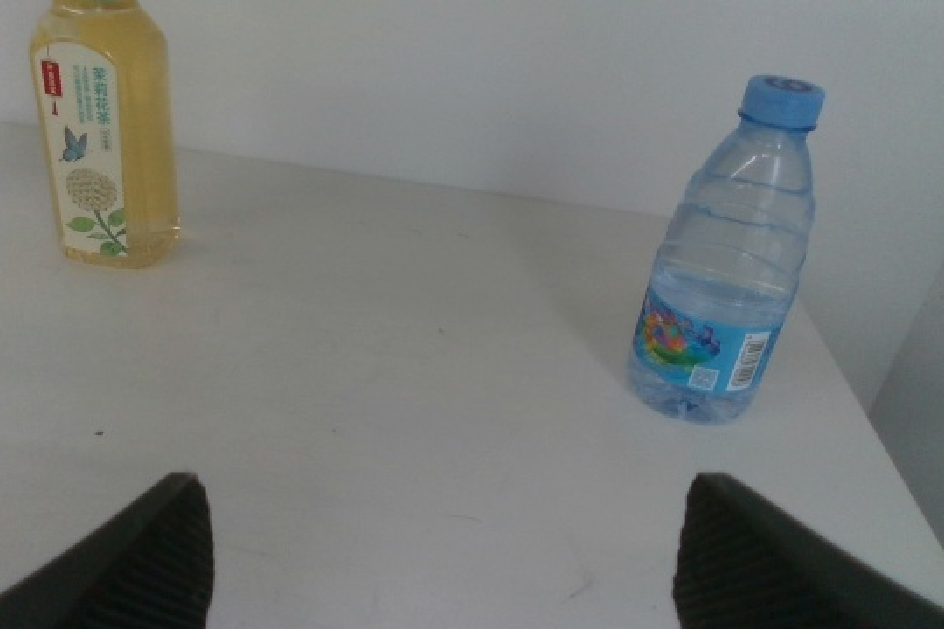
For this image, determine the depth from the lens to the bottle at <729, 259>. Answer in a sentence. From where the picture was taken, the bottle at <729, 259> is about 35.8 cm away.
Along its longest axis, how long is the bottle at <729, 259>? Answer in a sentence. The span of the bottle at <729, 259> along its longest direction is 16.4 cm.
